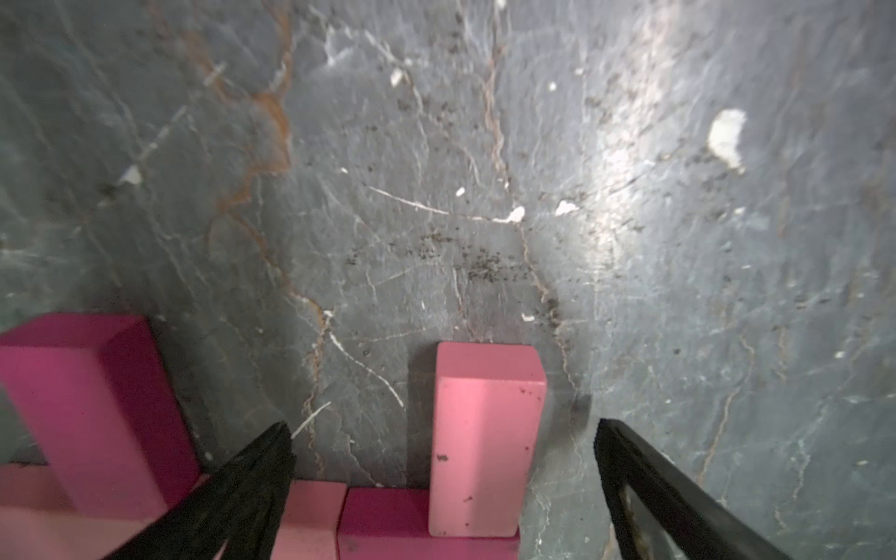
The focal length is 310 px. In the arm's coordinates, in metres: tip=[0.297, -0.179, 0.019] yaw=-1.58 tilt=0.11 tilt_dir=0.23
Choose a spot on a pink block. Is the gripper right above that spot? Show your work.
Pink block: at (484, 437)
Going straight down, the gripper lands at: (447, 444)
Gap right in the image ~ 0.010 m
Gap up in the image ~ 0.009 m
Image right, in the arm's axes = (cos(yaw), sin(yaw)) = (cos(-1.58), sin(-1.58)) = (-0.009, -1.000)
Image up, in the arm's axes = (-sin(yaw), cos(yaw)) = (1.000, -0.009)
Move = gap right * image right + gap up * image up = 0.010 * (-0.009, -1.000) + 0.009 * (1.000, -0.009) = (0.009, -0.010) m
Goal = tip + move = (0.297, -0.179) + (0.009, -0.010) = (0.306, -0.189) m
Distance to move = sqrt(0.009**2 + (-0.010)**2) = 0.013 m
Lined up (within 0.02 m)? 0.013 < 0.02, so yes
